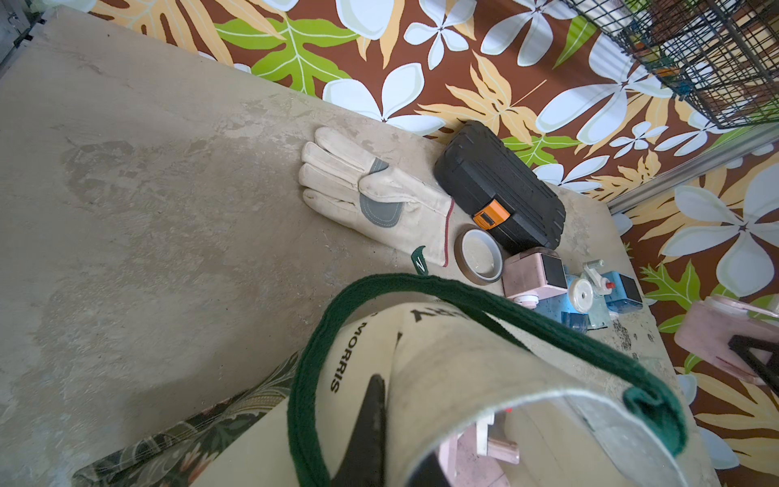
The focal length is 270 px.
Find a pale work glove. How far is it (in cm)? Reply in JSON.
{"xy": [361, 191], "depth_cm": 39.0}
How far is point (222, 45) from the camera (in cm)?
38.2
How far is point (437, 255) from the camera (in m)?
0.41
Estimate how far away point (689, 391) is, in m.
0.61
